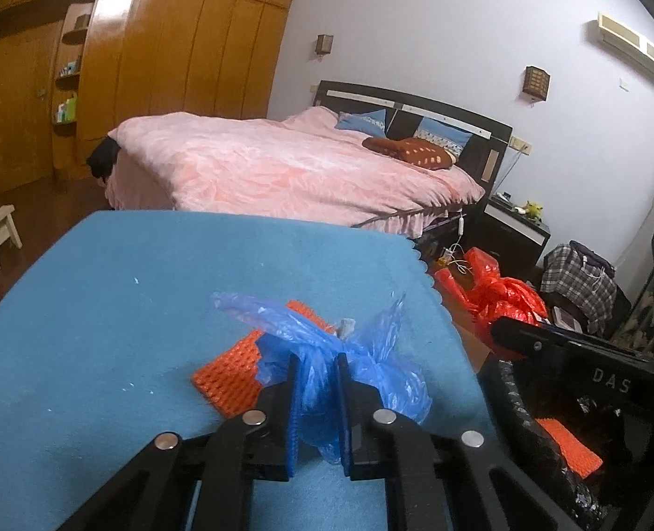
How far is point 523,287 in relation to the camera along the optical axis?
162 millimetres

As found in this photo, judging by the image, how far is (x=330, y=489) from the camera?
0.144 m

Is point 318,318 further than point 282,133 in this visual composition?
No

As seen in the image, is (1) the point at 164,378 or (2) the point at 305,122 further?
(2) the point at 305,122

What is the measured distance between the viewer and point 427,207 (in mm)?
1182

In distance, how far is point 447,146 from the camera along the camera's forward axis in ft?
5.963

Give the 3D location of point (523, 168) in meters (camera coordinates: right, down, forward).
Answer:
(1.454, -0.753, 1.678)

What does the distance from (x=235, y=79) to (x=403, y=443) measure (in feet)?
11.821

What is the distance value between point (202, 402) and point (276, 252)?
239 millimetres

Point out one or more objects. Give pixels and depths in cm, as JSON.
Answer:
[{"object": "blue plastic bag", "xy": [373, 369], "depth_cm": 12.1}, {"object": "pink bed", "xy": [294, 171], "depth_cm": 72.0}, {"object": "blue-covered counter", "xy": [107, 344], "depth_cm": 19.4}, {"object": "black bin", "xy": [528, 442], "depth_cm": 16.2}, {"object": "red bag", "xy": [500, 292], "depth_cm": 16.3}]

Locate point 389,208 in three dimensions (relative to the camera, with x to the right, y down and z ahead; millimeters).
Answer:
(213, -196, 949)

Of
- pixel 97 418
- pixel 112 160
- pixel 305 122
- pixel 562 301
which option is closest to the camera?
pixel 97 418

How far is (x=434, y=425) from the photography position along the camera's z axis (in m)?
0.201

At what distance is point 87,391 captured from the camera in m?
0.150

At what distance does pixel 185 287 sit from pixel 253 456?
266 millimetres

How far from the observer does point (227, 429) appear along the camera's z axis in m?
0.063

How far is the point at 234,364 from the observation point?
8.16 inches

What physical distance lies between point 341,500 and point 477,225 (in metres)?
1.921
